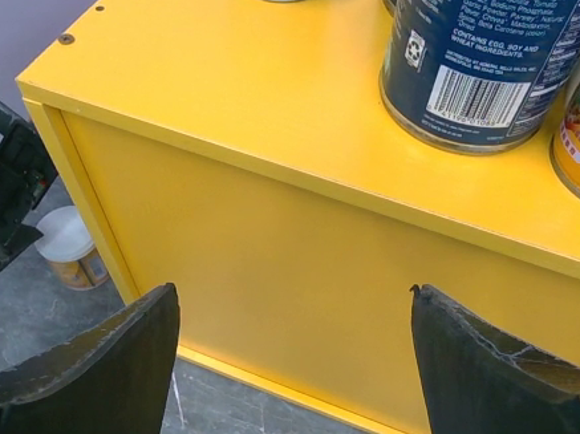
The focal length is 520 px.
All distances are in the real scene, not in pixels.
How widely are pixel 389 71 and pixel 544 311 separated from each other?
0.142 m

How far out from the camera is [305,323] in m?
0.372

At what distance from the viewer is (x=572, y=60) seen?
20.8 centimetres

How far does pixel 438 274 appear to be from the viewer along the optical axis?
10.46 inches

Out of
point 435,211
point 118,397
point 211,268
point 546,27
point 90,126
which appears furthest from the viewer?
point 211,268

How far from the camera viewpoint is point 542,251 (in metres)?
0.216

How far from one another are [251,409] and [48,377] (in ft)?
1.491

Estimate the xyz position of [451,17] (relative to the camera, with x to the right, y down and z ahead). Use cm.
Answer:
(6.1, -7.5, 19.7)

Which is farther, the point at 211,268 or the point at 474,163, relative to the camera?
the point at 211,268

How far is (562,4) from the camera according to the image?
0.181 meters

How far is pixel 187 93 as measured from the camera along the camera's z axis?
259mm

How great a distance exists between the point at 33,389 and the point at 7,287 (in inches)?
22.58

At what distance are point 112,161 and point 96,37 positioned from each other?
0.216 ft

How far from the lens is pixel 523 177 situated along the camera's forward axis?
0.778ft

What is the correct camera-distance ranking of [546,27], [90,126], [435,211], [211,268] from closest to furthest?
[546,27] < [435,211] < [90,126] < [211,268]

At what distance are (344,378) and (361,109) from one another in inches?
10.15

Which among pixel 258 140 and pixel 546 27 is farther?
pixel 258 140

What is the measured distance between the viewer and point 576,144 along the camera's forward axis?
0.223 metres

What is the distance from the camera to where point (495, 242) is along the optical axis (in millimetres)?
222

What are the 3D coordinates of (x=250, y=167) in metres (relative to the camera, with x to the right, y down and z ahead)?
(-0.019, -0.023, 0.245)

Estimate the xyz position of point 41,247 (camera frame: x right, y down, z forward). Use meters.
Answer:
(-0.250, 0.031, 0.524)

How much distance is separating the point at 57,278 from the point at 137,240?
0.885 feet

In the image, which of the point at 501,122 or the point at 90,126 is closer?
the point at 501,122
